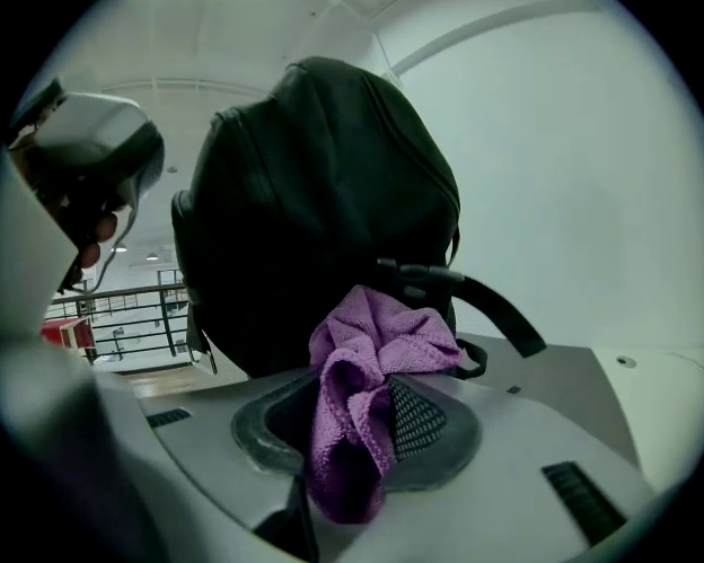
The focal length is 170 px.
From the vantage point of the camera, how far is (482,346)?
0.42m

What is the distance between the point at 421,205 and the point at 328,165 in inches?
3.04

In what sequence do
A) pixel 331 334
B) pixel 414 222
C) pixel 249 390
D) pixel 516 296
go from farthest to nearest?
pixel 516 296
pixel 414 222
pixel 331 334
pixel 249 390

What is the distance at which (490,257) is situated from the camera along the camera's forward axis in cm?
46.3

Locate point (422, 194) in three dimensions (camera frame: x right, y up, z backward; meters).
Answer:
(0.057, 0.071, -0.124)

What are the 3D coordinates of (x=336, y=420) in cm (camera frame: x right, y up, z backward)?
(-0.9, -7.4, -7.6)

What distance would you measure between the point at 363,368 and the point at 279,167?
125mm

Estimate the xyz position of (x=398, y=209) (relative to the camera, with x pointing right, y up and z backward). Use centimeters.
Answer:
(3.6, 5.6, -12.4)

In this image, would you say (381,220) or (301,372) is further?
(381,220)

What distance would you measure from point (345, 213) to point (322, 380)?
10.3 cm

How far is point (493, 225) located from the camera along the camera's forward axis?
44.1cm

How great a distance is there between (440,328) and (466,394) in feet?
0.14

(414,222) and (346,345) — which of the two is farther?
(414,222)

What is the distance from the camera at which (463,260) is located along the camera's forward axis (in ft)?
1.77

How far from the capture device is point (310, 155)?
3.55 inches

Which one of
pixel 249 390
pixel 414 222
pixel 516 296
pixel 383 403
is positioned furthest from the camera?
pixel 516 296

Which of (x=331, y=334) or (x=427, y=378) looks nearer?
(x=427, y=378)

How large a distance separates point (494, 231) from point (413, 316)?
57.1 centimetres

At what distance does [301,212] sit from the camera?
0.10 meters

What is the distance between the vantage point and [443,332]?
0.317 feet

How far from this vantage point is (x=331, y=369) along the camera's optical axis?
88mm

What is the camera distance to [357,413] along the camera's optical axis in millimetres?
77

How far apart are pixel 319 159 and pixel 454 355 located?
146mm
